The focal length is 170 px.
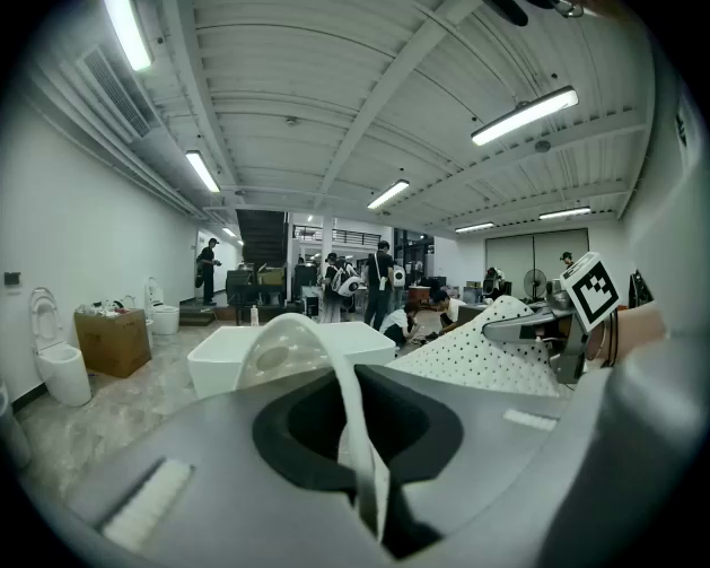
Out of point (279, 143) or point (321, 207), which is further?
point (321, 207)

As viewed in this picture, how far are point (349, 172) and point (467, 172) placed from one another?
2.13m

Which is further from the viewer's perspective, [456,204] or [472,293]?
[472,293]

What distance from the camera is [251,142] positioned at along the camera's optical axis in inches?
71.62

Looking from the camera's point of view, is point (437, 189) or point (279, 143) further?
point (437, 189)

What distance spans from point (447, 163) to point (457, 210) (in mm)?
2318

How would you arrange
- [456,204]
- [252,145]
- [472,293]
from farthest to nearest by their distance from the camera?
[472,293]
[456,204]
[252,145]

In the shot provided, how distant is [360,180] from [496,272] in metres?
4.29

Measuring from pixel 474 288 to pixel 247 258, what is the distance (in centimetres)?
807.7

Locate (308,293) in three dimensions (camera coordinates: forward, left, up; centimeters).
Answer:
(381.5, 105.5, -20.7)

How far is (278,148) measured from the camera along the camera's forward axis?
6.727ft

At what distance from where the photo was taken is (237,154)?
2000 millimetres

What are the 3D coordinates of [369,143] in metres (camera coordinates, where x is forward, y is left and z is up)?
(2.057, -0.214, 2.021)

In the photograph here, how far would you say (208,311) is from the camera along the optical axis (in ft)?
10.53

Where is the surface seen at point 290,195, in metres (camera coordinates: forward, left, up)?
(3.720, 1.549, 2.131)

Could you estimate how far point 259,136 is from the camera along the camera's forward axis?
172.1 centimetres

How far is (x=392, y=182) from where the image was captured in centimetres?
315.2

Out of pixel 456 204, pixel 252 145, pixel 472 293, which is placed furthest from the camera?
pixel 472 293

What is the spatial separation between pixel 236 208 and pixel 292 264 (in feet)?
6.84

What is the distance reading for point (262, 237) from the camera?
4.91 meters

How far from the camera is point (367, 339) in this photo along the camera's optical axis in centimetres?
143.5

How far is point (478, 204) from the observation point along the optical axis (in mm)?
3618

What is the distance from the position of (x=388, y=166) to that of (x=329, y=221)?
7.446 feet
